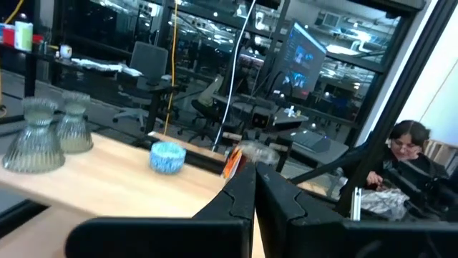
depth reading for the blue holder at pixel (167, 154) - 40.6 centimetres.
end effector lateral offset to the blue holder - Left 12.2 centimetres.
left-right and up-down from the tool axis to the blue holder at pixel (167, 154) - Left 12.2 centimetres; down 12.1 centimetres.
